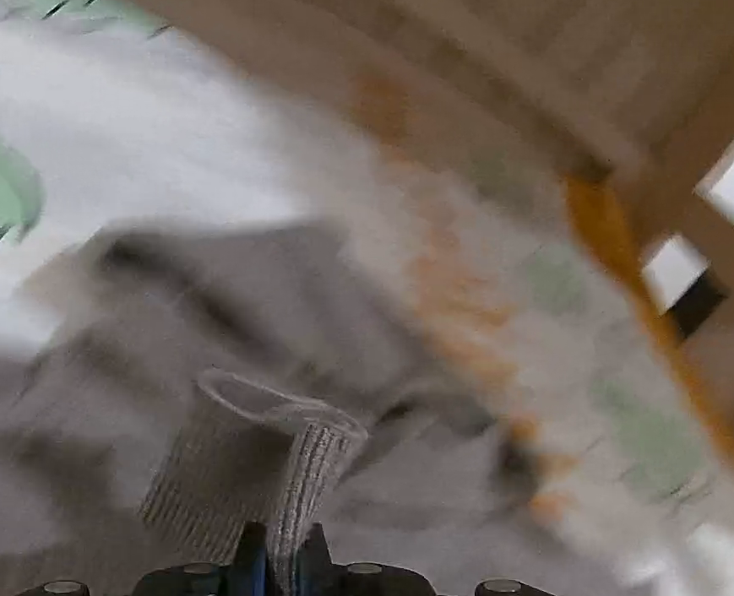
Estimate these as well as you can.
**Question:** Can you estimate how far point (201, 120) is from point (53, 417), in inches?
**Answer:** 14.4 in.

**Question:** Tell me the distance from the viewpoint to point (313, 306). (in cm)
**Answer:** 34.0 cm.

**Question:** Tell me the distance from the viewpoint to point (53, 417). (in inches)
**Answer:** 7.8 in.

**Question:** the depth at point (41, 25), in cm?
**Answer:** 49.1 cm.

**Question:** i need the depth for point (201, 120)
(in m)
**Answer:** 0.508 m.

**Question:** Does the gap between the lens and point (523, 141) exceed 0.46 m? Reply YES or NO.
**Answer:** YES.

